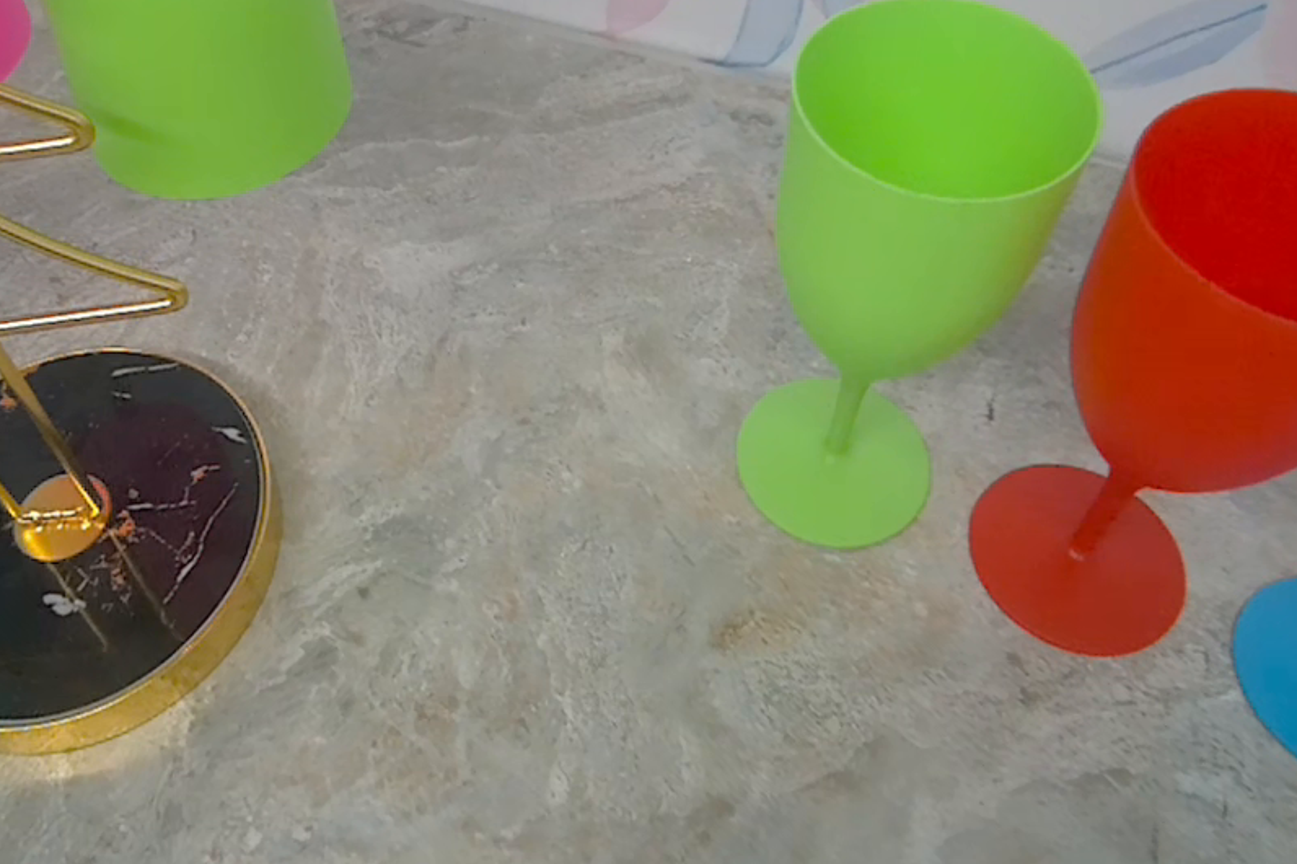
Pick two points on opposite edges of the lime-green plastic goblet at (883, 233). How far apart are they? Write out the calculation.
Actual size ~ 18.5 cm
Edges: (755, 504), (991, 6)
Size in pixels = sqrt((991 - 755)**2 + (504 - 6)**2) = 551 px
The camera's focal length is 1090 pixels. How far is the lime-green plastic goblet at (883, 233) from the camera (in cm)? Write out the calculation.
Distance from the camera = focal length * actual size / size in pixels = 1090 * 18.5 / 551 = 36.6 cm
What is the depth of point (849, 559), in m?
0.409
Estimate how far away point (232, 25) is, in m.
0.293
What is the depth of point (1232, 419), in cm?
28.0
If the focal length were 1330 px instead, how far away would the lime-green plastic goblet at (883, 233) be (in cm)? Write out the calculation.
Distance from the camera = focal length * actual size / size in pixels = 1330 * 18.5 / 551 = 44.7 cm
